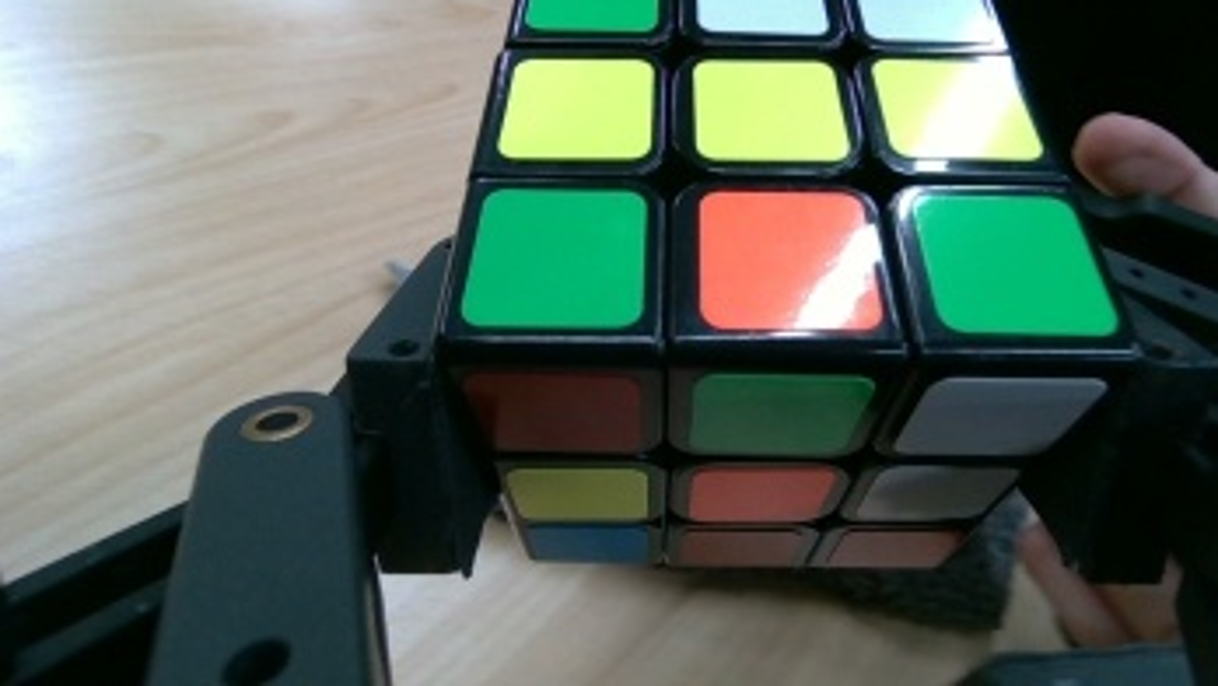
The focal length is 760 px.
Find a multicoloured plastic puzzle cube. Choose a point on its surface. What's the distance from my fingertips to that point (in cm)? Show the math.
Where the fingertips would meet: pixel (728, 279), depth: about 11.2 cm
Multicoloured plastic puzzle cube: pixel (782, 320), depth: about 6.3 cm
Ahead = object depth - fingertip depth = 6.3 - 11.2 = -4.9 cm
Right of the fingertips: about 0.0 cm
Down from the fingertips: about 0.3 cm
Straight-line distance = sqrt(ahead^2 + right^2 + down^2) = sqrt((-4.9)^2 + 0.0^2 + 0.3^2) = 4.9 cm
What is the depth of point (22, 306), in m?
0.200
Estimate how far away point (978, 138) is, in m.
0.074
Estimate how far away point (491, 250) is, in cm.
6.9
